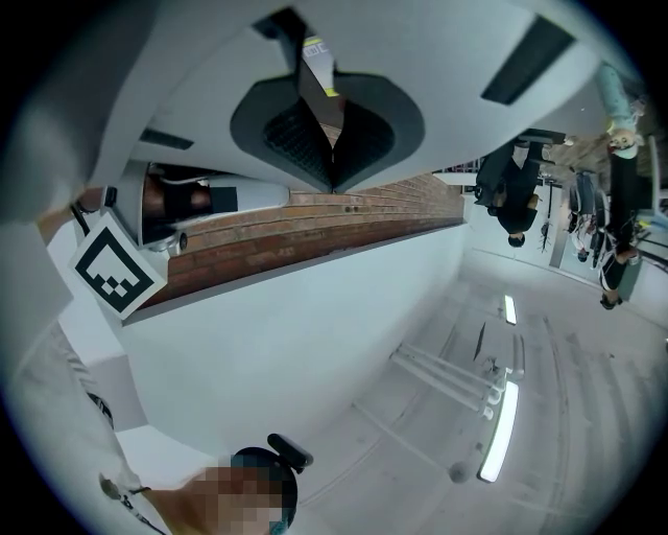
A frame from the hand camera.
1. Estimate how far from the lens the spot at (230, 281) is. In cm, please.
Around 60.2 cm.
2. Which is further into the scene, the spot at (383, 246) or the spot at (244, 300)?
The spot at (383, 246).
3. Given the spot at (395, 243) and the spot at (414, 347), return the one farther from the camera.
The spot at (414, 347).
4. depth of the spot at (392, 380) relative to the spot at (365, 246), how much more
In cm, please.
Around 76.8 cm.
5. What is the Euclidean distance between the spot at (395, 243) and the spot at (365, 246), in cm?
Around 27.2 cm.
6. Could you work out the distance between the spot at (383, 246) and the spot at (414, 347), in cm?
Around 155.8 cm.
